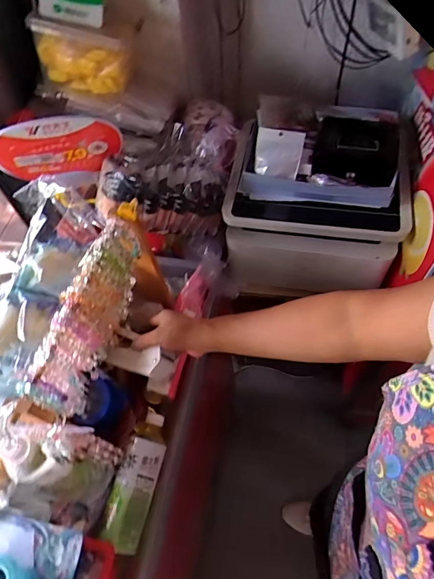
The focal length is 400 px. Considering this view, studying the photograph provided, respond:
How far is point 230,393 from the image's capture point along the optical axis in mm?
1333

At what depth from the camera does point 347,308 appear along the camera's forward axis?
0.485m

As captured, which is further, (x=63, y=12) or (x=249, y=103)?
(x=249, y=103)

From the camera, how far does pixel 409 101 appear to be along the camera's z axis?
3.143 feet

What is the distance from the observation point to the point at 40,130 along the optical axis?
69.6 cm

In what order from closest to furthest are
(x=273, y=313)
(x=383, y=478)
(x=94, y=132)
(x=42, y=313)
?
(x=383, y=478) → (x=273, y=313) → (x=42, y=313) → (x=94, y=132)

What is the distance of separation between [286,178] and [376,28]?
41.1 cm

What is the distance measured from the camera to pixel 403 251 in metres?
0.824

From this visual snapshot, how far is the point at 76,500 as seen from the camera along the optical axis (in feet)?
2.074

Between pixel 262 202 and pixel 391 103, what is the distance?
1.656 feet

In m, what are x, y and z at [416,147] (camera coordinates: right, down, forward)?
(0.412, -0.293, 0.831)

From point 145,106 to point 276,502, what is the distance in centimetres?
119.3

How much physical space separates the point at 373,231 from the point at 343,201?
0.284 ft

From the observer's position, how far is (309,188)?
81.2 centimetres

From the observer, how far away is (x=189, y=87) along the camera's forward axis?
973 mm

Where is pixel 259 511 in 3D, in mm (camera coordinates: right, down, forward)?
(132, 692, 1257)

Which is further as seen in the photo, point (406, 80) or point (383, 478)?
point (406, 80)

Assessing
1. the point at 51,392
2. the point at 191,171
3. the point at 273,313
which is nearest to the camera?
the point at 51,392

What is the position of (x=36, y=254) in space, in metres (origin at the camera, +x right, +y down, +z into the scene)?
(-0.311, -0.060, 0.692)

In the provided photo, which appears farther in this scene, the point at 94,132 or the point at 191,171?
the point at 191,171

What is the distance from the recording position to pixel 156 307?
719mm

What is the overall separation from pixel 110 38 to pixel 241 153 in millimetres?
325

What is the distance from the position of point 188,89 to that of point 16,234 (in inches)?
64.74
